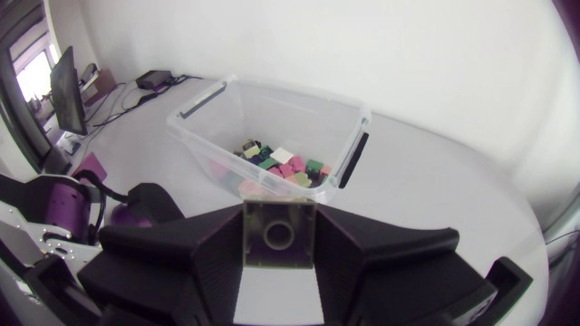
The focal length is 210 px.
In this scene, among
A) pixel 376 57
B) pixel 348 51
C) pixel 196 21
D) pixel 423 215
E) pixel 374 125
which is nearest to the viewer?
pixel 423 215

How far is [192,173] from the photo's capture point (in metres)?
0.450

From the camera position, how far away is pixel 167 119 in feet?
0.980

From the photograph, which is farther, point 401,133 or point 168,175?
point 401,133

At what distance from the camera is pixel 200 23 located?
24.73 inches

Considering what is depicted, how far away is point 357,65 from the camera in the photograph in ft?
1.630

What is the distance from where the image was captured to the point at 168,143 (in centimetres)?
53.7

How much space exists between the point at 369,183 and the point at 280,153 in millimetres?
195

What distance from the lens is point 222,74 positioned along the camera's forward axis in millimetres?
767

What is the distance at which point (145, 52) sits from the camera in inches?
35.95

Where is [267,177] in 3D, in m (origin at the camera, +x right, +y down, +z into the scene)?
(-0.014, 0.026, 0.210)

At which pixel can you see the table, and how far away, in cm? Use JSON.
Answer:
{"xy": [435, 181], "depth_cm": 37.4}

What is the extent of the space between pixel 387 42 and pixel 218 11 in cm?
54.2

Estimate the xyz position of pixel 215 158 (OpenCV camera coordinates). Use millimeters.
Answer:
(-83, 7, 249)

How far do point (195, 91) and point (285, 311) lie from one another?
0.790 meters

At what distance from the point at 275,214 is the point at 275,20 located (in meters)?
0.592

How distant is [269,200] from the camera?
8.4 centimetres

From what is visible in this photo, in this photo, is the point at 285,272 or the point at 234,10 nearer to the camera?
the point at 285,272
